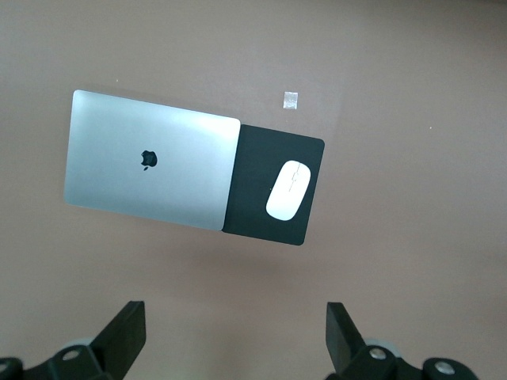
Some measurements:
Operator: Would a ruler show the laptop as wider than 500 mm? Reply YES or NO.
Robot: NO.
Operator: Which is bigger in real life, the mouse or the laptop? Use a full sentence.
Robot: Comparing the real dimensions of the mouse and the laptop, the bigger is the laptop.
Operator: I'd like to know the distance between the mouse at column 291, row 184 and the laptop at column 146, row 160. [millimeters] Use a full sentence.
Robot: Measured point to point, the mouse at column 291, row 184 and the laptop at column 146, row 160 are 262 mm apart.
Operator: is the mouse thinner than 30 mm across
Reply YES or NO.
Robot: NO.
